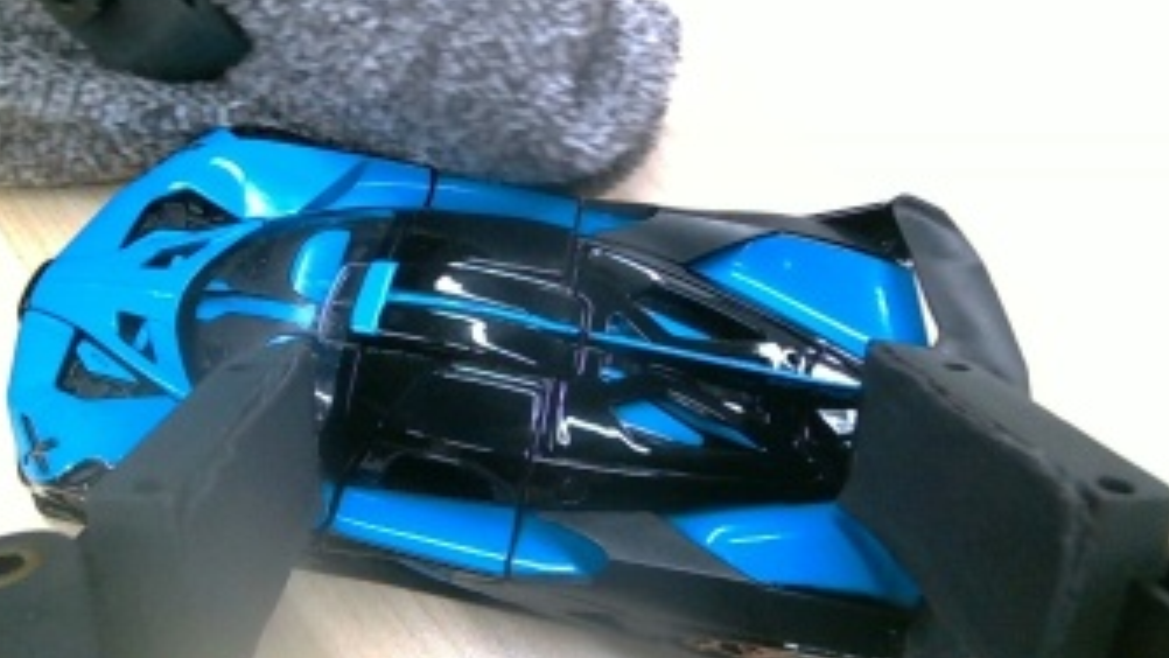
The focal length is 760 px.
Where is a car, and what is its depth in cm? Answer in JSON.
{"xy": [593, 351], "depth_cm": 9.1}
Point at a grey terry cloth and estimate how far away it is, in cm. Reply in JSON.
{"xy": [460, 54], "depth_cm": 11.7}
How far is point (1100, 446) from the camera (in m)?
0.065
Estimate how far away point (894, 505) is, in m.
0.079
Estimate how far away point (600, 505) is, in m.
0.086
